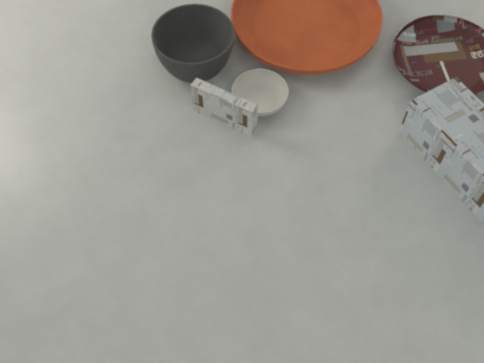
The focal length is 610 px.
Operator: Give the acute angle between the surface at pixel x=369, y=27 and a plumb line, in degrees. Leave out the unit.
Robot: 59
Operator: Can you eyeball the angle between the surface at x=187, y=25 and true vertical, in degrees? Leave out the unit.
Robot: 18
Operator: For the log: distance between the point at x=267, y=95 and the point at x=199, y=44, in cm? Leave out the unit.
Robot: 15.0
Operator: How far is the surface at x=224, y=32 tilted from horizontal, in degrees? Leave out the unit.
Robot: 76
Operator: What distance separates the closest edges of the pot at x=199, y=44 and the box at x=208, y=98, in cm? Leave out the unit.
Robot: 2.5
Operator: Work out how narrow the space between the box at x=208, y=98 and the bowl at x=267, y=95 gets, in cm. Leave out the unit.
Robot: 0.7
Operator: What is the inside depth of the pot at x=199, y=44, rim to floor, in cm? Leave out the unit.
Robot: 5.4
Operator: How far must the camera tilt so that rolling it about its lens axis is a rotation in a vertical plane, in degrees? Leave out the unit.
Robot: 59
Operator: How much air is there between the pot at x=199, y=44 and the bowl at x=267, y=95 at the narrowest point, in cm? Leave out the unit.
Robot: 2.9
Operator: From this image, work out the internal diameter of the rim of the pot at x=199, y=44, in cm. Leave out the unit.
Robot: 11.7
